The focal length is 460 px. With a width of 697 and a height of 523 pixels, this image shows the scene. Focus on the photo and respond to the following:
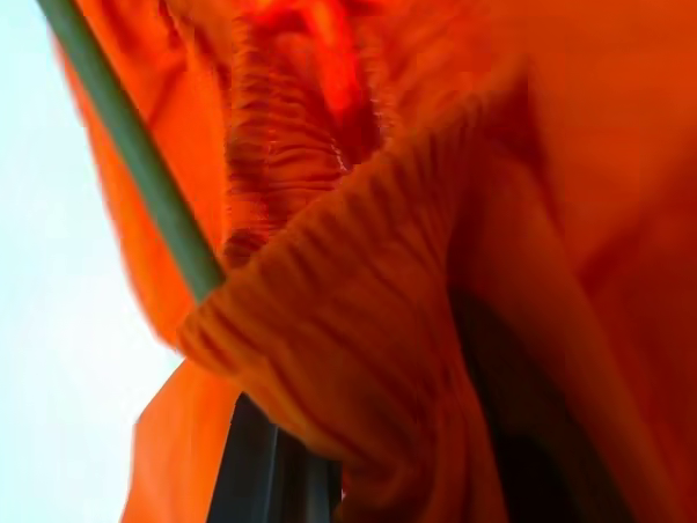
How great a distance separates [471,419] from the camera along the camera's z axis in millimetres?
62

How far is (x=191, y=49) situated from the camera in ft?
0.42

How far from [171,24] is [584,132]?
0.12m

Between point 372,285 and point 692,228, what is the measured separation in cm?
8.7

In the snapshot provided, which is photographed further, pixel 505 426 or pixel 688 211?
pixel 688 211

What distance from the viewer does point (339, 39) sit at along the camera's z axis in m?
0.10

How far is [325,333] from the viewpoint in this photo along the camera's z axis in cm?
6.2

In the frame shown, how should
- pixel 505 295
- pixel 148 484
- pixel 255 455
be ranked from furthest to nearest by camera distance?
1. pixel 148 484
2. pixel 505 295
3. pixel 255 455

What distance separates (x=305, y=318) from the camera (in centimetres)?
6.2

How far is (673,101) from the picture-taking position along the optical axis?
0.11 metres

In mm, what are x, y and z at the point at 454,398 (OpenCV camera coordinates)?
(15, 19, 64)

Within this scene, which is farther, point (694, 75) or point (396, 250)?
point (694, 75)

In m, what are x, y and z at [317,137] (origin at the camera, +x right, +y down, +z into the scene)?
(-0.007, -0.027, 0.097)

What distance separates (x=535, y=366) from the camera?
6.9 centimetres

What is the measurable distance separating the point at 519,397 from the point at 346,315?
0.03 metres

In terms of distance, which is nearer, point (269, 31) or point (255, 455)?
point (255, 455)

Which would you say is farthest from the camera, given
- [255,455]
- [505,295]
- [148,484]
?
[148,484]

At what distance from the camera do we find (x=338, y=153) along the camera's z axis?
0.10 m

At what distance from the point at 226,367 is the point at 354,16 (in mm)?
83

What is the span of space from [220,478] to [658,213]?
10.8 centimetres

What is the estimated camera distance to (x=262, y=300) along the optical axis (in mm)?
63

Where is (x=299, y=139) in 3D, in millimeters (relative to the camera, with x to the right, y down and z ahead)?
(-10, -26, 97)

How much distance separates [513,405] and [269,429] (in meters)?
0.03
